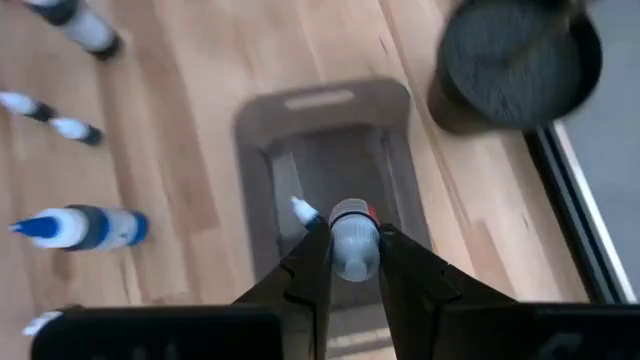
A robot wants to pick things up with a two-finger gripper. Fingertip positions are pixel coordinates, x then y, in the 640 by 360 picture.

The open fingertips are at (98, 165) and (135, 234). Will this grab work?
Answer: No

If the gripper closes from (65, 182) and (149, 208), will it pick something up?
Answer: No

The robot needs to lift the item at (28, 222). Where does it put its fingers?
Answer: [[52, 192], [88, 263]]

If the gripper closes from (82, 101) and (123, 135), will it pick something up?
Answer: No

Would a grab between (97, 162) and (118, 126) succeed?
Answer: No

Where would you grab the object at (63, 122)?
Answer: [[67, 117], [109, 151]]

